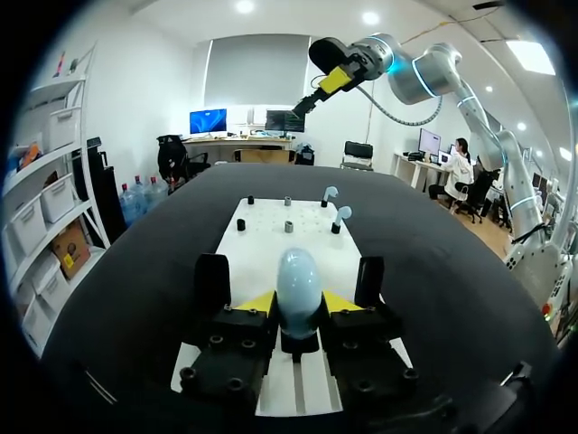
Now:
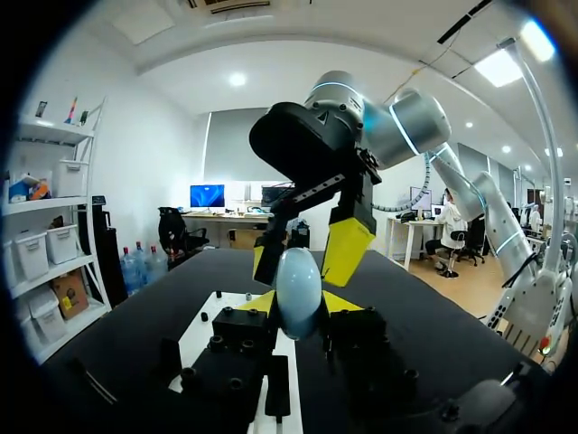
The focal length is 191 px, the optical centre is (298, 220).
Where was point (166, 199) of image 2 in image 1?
[165, 128]
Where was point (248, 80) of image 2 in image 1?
[257, 9]
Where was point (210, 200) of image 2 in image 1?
[212, 124]
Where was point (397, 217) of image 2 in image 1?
[405, 154]
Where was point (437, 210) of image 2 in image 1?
[444, 157]
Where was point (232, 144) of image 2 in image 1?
[235, 69]
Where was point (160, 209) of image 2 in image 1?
[159, 138]
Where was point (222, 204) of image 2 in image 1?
[224, 128]
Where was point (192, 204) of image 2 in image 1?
[192, 131]
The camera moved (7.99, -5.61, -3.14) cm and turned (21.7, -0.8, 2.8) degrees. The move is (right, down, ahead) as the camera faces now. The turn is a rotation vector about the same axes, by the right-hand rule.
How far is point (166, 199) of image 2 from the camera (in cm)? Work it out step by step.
In image 1: (165, 128)
Lens distortion: too large to triangulate
Estimated depth: about 224.3 cm
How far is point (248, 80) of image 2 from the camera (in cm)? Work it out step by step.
In image 1: (257, 9)
Lens distortion: too large to triangulate
Estimated depth: about 190.8 cm
